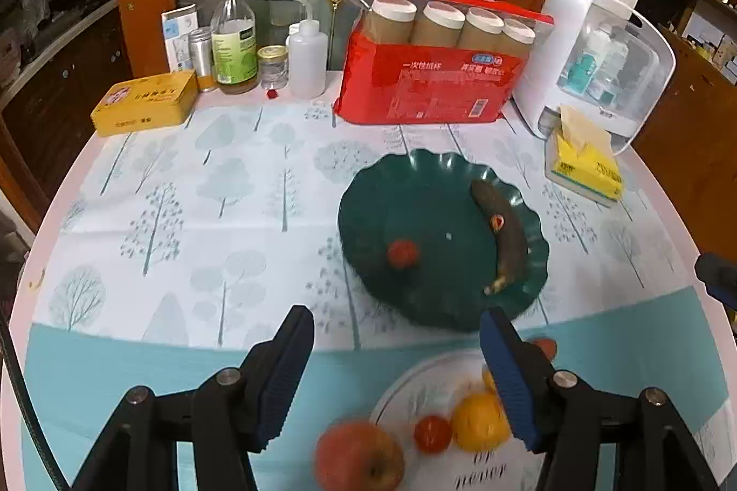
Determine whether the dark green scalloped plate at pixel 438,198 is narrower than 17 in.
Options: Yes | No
Yes
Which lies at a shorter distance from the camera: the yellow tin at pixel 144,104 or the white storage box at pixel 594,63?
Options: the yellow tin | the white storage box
the yellow tin
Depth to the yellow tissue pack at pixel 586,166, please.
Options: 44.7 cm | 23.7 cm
44.7 cm
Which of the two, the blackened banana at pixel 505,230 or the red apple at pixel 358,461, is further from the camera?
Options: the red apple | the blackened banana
the blackened banana
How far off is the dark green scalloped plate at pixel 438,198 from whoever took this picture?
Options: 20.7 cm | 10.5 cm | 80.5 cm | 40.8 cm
40.8 cm
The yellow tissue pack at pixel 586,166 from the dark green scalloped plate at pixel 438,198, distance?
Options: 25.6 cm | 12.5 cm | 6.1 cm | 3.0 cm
25.6 cm
